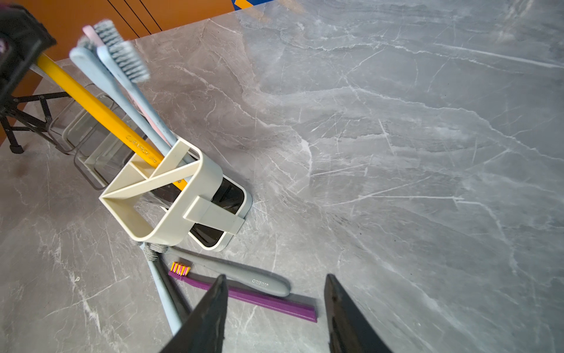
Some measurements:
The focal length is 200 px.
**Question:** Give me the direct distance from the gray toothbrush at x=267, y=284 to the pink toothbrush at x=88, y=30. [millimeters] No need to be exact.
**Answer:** Approx. 240 mm

